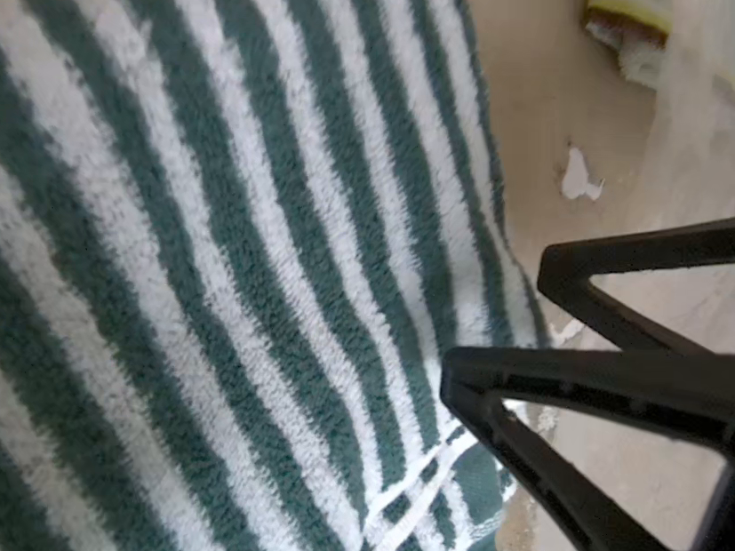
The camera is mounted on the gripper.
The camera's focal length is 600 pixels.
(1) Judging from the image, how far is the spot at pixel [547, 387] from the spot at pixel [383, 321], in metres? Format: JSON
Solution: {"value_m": 0.043}
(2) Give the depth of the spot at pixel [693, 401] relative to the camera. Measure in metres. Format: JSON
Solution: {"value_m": 0.104}
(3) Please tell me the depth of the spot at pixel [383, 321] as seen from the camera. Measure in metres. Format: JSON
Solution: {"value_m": 0.150}
